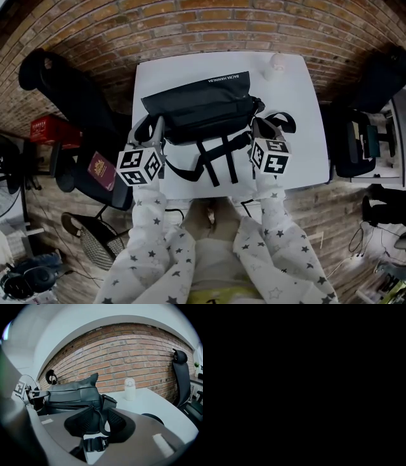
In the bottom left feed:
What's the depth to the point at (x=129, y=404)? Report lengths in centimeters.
Around 24 centimeters.

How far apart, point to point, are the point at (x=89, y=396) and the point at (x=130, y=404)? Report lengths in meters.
About 0.24 meters apart.

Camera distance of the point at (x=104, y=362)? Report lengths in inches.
I'd say 16 inches.

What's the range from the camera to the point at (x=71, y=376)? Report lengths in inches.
21 inches or so.

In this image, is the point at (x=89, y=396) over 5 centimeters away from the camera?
yes

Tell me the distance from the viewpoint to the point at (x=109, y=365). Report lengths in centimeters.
I'd say 41 centimeters.

